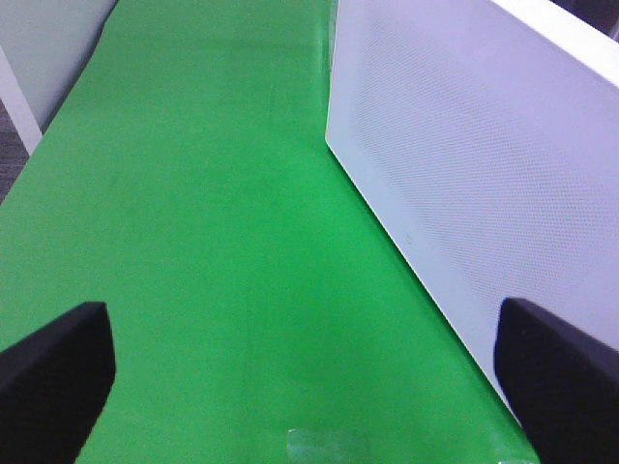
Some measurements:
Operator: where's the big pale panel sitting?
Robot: it's on the right side of the green surface.
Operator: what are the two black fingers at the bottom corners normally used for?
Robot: gripping and picking things up
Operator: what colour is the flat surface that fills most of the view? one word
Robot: green
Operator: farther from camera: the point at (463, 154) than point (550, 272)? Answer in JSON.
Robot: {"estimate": true}
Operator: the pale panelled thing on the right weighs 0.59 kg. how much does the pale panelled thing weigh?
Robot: it weighs 0.59 kg.
